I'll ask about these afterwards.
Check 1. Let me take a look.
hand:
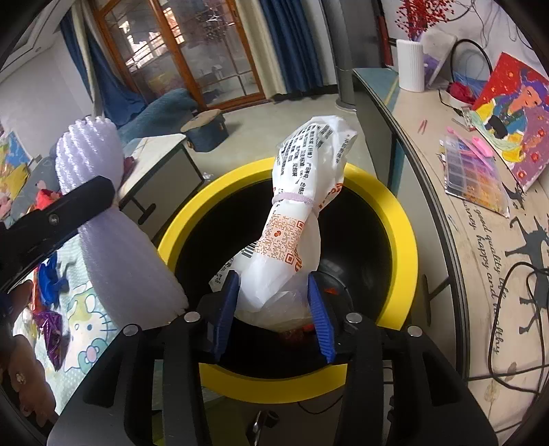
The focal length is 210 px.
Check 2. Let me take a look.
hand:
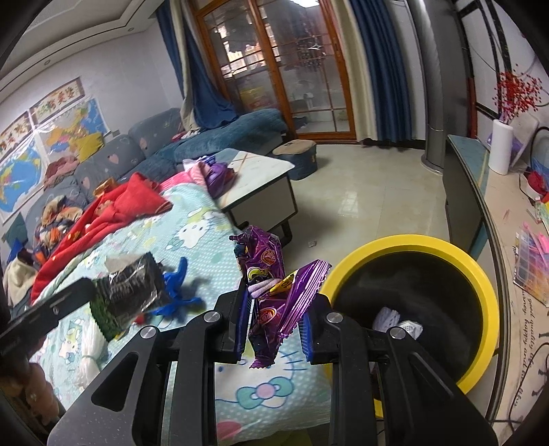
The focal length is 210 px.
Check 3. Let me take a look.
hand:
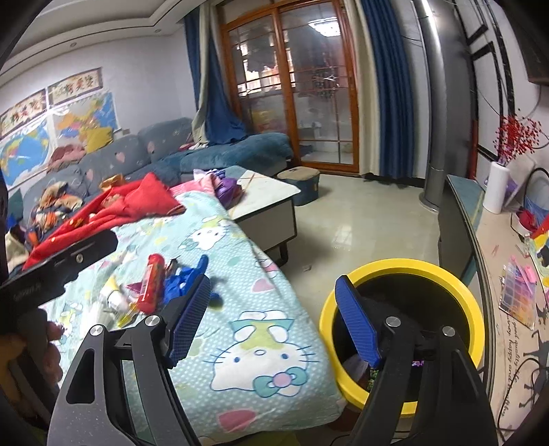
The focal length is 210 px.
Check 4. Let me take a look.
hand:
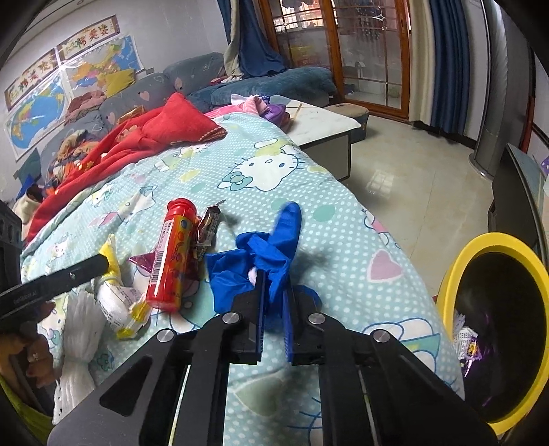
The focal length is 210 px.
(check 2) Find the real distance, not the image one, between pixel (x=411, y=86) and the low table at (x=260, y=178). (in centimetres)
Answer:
163.4 cm
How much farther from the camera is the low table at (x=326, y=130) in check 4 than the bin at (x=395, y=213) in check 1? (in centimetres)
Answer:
47.7 cm
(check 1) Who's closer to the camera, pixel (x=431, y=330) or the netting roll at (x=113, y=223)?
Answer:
The netting roll at (x=113, y=223)
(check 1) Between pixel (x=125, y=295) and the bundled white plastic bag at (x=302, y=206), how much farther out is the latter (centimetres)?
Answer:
3.9 cm
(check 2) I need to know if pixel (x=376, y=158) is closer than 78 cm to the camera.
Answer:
No
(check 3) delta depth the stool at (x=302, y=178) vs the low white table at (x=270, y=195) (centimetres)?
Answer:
66.9 cm
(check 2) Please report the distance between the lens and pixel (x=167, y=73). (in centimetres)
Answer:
234.1 cm
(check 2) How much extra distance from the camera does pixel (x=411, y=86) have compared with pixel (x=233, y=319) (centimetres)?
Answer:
112.7 cm
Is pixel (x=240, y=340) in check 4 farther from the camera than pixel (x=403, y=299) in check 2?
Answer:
No
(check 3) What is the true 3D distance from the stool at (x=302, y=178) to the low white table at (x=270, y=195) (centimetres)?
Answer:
74.2 cm
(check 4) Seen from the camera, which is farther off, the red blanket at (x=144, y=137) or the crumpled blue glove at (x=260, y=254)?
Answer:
The red blanket
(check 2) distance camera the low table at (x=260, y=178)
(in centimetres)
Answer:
81.2 cm
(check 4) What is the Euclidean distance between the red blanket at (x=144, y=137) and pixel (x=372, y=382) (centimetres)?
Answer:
52.7 cm
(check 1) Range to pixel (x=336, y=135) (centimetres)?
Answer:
13.4 cm
